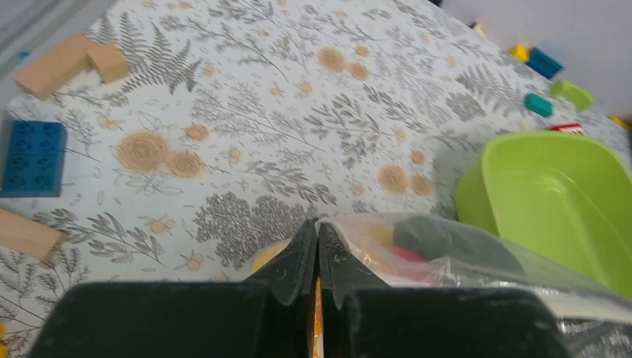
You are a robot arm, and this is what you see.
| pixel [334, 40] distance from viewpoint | 18.7 inches |
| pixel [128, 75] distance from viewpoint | 14.0 inches |
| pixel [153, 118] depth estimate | 13.7 inches |
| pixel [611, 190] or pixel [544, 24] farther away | Pixel [544, 24] |
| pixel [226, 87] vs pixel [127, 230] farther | Pixel [226, 87] |
